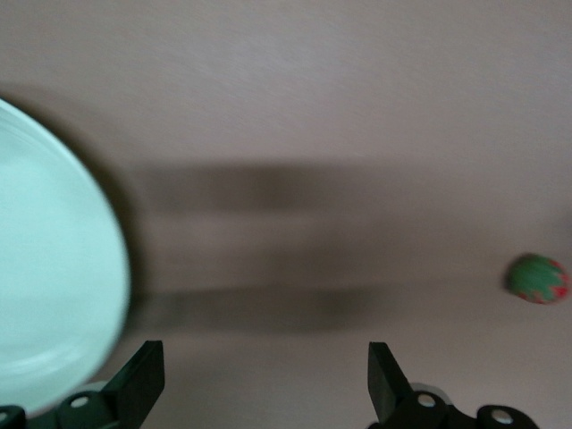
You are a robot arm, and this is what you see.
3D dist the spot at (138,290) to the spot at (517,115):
25.3 cm
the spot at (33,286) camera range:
20.7 cm
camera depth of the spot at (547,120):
20.6 cm
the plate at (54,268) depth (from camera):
20.4 cm
